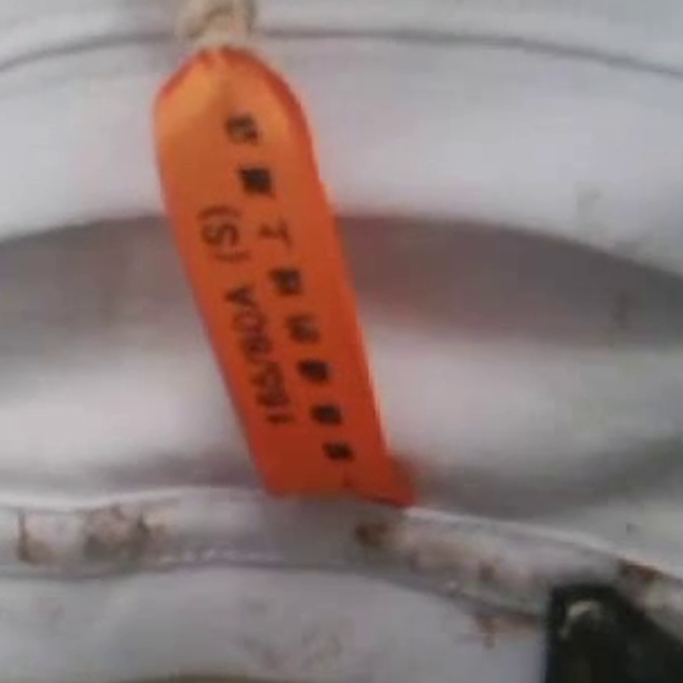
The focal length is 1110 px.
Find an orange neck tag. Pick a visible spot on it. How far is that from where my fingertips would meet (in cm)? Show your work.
Where the fingertips would meet: pixel (257, 682), depth ≈ 12.0 cm
Orange neck tag: pixel (279, 301), depth ≈ 10.6 cm
Forward = object depth − fingertip depth = 10.6 − 12.0 = -1.4 cm
Right of the fingertips ≈ 0.2 cm
Down from the fingertips ≈ -4.0 cm
Distance = √(forward² + right² + down²) = √((-1.4)² + 0.2² + (-4.0)²) = 4.2 cm
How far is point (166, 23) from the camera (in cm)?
10.5
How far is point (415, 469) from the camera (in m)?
0.116
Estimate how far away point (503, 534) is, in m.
0.121
